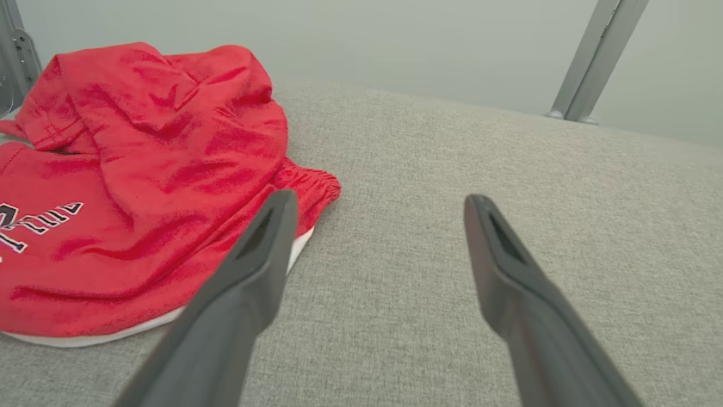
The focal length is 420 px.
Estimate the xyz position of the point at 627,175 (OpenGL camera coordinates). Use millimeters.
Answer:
(221, 24, -340)

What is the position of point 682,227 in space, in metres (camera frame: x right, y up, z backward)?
(0.229, -0.017, -0.291)

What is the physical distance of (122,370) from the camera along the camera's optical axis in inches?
7.15

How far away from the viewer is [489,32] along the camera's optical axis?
2.145 feet

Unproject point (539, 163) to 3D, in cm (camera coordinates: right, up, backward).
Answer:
(14.3, 3.2, -33.4)

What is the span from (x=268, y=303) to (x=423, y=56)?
66.8cm

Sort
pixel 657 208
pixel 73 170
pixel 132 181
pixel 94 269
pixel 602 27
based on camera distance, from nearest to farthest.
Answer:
1. pixel 94 269
2. pixel 132 181
3. pixel 73 170
4. pixel 657 208
5. pixel 602 27

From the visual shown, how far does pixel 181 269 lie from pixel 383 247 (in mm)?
108

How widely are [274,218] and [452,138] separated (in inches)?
11.04

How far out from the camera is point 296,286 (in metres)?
0.220

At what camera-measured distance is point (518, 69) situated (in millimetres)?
684

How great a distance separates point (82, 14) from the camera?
684 mm

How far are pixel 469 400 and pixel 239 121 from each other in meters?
0.202

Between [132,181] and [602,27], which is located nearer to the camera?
[132,181]

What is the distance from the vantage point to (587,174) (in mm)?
331

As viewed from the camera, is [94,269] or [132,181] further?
[132,181]

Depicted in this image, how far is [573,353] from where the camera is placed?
65 millimetres

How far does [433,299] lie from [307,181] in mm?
97

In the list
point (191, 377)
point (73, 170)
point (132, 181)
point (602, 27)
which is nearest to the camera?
point (191, 377)

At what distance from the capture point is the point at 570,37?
647 millimetres

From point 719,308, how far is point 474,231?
24.1 cm

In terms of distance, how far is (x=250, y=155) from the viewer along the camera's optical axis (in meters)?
0.241

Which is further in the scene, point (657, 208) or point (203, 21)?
point (203, 21)
